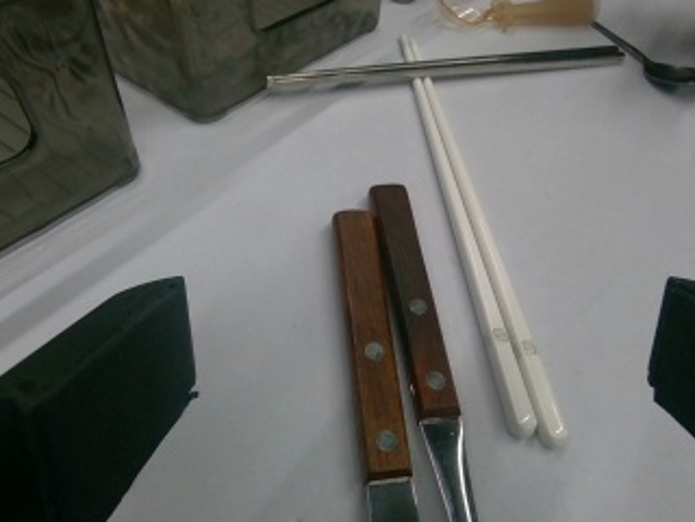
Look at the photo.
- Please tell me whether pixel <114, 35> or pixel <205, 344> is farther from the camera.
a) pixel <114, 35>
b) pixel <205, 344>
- a
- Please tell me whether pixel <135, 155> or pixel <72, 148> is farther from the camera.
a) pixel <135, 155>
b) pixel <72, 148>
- a
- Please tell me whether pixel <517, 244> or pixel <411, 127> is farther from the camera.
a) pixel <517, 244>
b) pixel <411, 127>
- b
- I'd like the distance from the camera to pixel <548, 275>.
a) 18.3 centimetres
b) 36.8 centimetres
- a
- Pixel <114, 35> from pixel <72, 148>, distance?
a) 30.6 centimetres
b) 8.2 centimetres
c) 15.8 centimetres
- b
